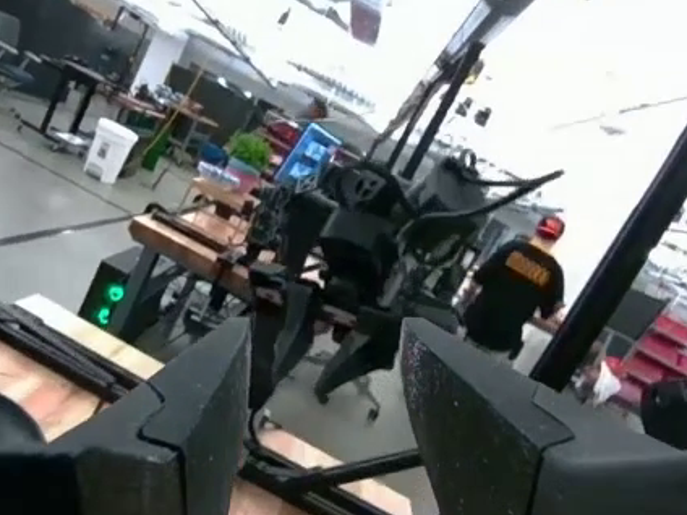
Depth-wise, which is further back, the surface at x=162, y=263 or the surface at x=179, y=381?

surface at x=162, y=263

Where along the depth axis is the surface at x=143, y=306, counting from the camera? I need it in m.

2.13

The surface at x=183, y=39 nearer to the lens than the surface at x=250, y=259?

no

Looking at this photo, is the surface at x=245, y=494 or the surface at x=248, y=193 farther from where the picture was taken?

surface at x=248, y=193

